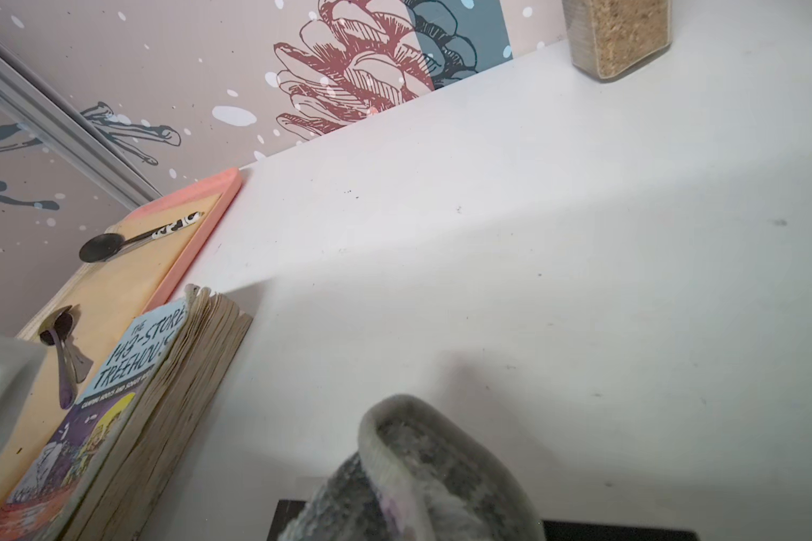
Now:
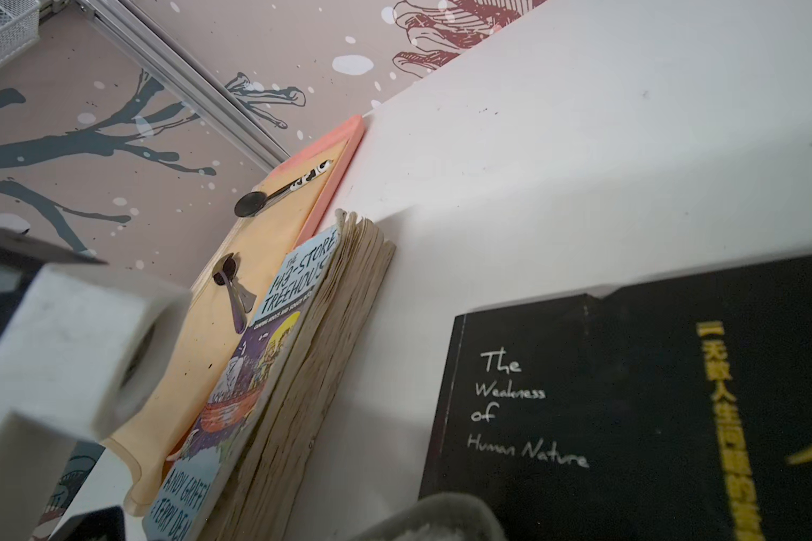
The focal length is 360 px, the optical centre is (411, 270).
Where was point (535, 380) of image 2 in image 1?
moved
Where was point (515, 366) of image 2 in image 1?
moved
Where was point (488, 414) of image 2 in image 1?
moved
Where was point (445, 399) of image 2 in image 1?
moved
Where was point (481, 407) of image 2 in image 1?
moved
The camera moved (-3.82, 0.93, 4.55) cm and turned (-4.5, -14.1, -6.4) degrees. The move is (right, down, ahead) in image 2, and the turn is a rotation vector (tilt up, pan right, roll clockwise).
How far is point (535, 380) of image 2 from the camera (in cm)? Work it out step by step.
Same point in image 1: it moved, so can't triangulate
Estimated depth ≈ 10.3 cm
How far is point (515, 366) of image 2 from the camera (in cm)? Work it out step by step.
Same point in image 1: it moved, so can't triangulate
Estimated depth ≈ 10.9 cm
